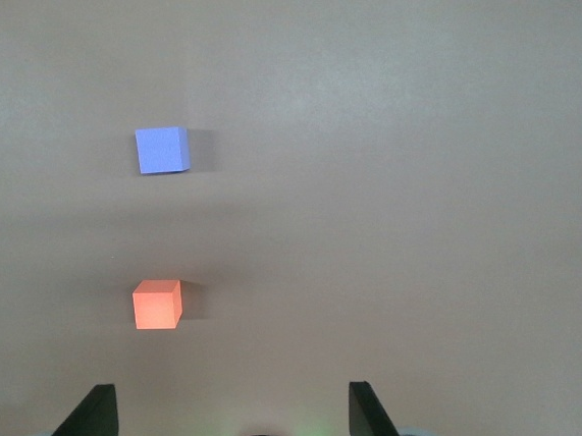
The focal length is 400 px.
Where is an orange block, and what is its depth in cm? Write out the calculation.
Position in the image: (156, 297)
Opposite edges: (157, 280), (157, 328)
Apparent size = 328 - 280 = 48 px
Physical size ≈ 7.7 cm
Depth = focal length × physical size / apparent size = 400 × 7.7 / 48 = 64.2 cm
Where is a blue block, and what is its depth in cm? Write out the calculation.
Position in the image: (162, 147)
Opposite edges: (161, 128), (164, 172)
Apparent size = √((164 - 161)² + (172 - 128)²) = 44 px
Physical size ≈ 5.9 cm
Depth = focal length × physical size / apparent size = 400 × 5.9 / 44 = 53.6 cm
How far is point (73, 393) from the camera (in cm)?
71.4
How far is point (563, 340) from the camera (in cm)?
66.8
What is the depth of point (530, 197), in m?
0.607
